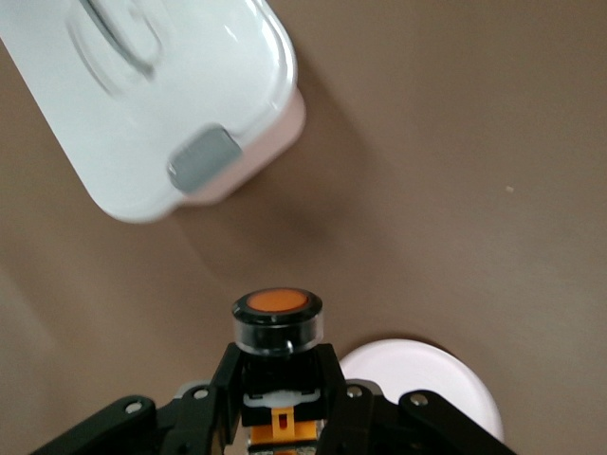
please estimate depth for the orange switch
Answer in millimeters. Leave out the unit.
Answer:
121
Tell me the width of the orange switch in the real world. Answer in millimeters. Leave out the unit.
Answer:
31
